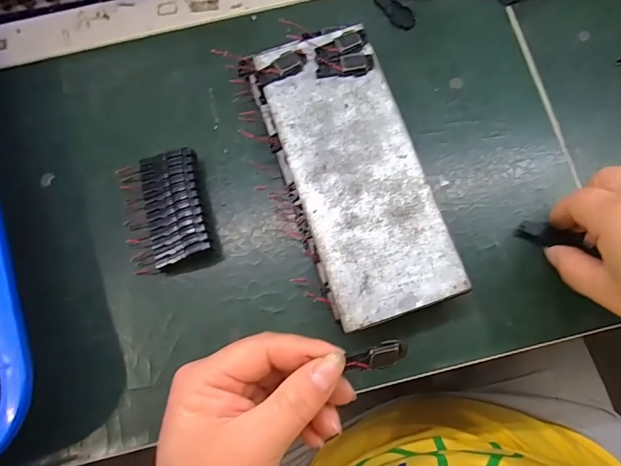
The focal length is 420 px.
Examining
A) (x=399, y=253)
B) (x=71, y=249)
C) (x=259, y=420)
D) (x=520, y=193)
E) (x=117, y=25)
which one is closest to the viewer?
(x=259, y=420)

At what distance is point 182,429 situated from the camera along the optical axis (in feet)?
0.606

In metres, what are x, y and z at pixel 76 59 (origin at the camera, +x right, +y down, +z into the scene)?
(-0.178, -0.133, 0.352)

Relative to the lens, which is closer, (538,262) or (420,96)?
(538,262)

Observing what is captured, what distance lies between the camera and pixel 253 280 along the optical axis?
28.2 centimetres

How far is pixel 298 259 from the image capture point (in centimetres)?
28.2

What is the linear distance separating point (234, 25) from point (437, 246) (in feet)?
0.775

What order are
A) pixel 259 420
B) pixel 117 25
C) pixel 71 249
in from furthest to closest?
pixel 117 25, pixel 71 249, pixel 259 420

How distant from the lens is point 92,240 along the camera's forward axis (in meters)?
0.306

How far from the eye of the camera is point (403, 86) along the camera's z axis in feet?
1.019

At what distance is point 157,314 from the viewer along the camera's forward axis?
0.915ft

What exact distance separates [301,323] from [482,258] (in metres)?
0.128

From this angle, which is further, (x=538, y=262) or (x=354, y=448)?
(x=354, y=448)

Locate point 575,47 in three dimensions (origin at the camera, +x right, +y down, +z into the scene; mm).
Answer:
(201, -140, 302)

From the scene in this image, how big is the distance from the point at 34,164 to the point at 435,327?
306 mm

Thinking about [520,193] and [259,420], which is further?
[520,193]

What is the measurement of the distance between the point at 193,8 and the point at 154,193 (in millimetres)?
160

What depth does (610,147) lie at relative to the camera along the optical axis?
280mm

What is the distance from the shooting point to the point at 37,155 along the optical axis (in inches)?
13.03

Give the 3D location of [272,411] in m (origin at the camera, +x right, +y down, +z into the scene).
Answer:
(-0.016, 0.080, 0.184)

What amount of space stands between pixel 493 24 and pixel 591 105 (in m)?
0.096

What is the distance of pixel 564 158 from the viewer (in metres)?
0.280

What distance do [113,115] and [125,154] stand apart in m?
0.034
